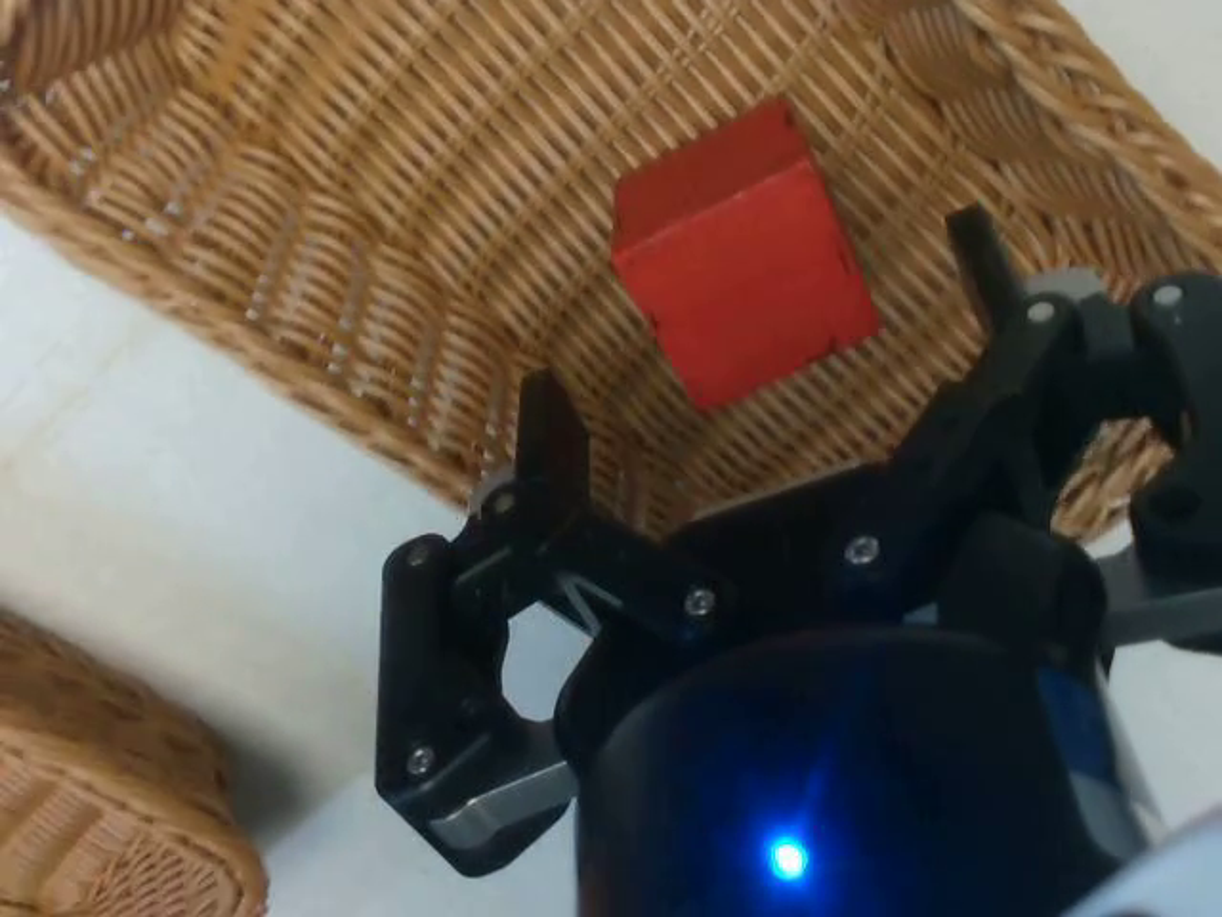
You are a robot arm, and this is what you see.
Input: Would you mind estimating how wide the red cube is?
Output: 5.0 centimeters
Input: Tell me how far into the scene the red cube sits, measured from the camera.
Output: 26.5 centimeters
